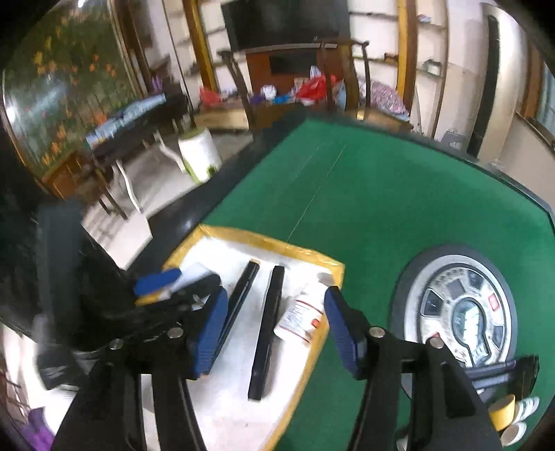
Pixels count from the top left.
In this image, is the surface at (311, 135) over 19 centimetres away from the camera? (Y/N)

Y

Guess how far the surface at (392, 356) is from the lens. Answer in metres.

0.054 metres

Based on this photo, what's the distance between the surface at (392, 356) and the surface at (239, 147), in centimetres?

215.1 centimetres

